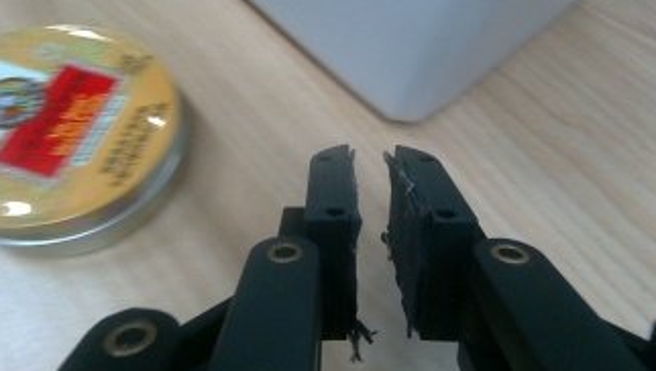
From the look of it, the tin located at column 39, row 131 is 12.2 centimetres from the camera.
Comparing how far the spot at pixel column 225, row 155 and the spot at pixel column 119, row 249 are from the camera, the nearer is the spot at pixel column 119, row 249.
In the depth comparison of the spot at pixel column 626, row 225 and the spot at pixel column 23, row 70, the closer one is the spot at pixel column 23, row 70.
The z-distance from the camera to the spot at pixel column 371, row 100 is 16.4 centimetres.
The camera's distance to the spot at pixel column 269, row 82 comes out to 16.9 centimetres.
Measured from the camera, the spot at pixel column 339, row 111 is 16.9 centimetres away.
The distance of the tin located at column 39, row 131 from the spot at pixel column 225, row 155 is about 5.4 centimetres.
